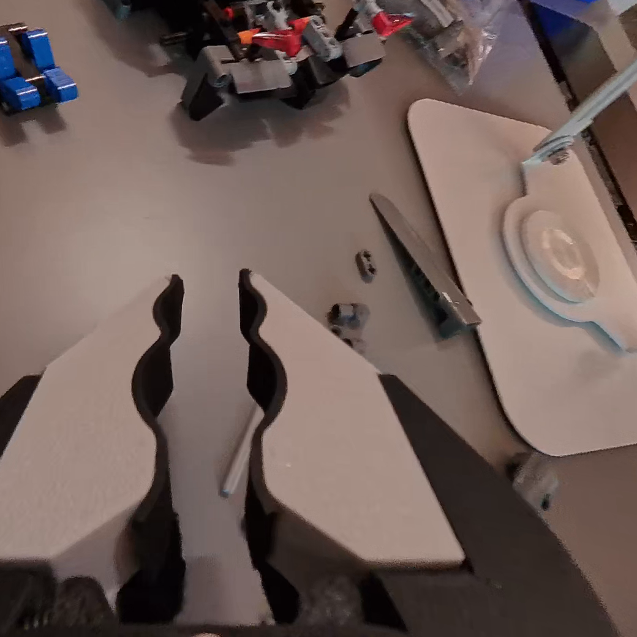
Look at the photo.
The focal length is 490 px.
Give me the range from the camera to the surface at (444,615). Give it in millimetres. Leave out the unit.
62
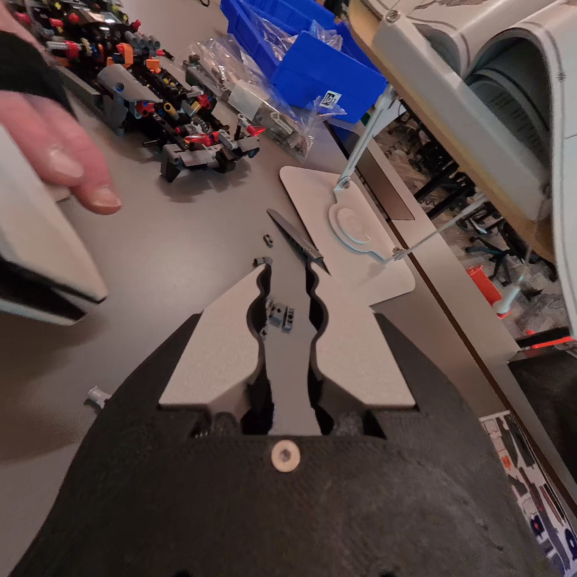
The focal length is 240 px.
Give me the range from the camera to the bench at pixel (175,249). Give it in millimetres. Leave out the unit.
207
